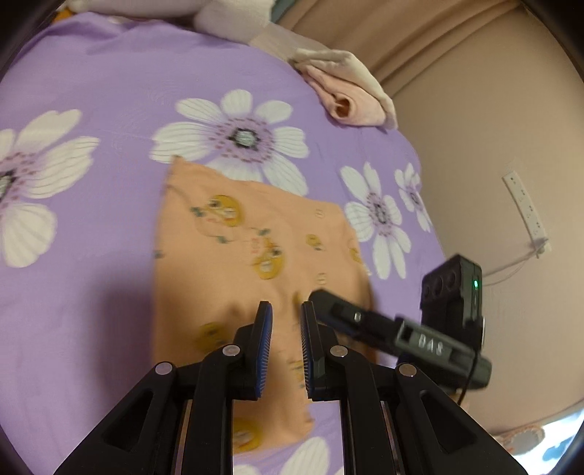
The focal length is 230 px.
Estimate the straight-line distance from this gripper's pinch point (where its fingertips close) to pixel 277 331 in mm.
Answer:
53

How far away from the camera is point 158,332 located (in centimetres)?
12.5

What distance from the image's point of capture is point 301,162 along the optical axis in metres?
0.338

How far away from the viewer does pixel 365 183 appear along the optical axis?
42.0 cm

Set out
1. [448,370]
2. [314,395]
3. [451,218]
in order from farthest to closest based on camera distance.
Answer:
[451,218]
[448,370]
[314,395]

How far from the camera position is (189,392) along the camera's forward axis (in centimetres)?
6.2

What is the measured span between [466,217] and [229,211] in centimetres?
111.6

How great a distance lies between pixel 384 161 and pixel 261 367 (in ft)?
1.932

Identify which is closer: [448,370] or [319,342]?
[319,342]

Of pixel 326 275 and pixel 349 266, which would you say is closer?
pixel 326 275

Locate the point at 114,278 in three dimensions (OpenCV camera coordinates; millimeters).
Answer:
(-136, 21, 134)

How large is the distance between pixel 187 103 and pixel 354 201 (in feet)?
1.032

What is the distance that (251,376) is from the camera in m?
0.070

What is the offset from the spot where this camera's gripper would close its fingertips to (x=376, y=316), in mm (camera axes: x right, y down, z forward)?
(59, 10, 13)

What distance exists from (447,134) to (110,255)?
54.50 inches

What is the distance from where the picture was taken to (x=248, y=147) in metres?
0.282

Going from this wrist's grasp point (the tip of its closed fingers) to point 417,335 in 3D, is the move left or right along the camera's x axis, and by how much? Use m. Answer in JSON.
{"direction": "right", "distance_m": 0.079}

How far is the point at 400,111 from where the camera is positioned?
1086 millimetres

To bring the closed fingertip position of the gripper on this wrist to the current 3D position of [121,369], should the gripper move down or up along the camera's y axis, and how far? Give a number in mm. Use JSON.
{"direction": "down", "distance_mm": 50}

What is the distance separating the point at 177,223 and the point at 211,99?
252 millimetres

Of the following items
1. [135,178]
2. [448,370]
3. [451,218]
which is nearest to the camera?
[448,370]

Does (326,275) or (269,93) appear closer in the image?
(326,275)

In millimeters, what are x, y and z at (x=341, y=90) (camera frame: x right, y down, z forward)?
(106, -339, 379)

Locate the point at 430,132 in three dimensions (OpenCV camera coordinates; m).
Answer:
(0.777, -0.661, 0.954)

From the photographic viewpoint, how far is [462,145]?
815mm

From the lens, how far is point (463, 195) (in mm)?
846

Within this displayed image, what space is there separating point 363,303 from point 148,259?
0.233m
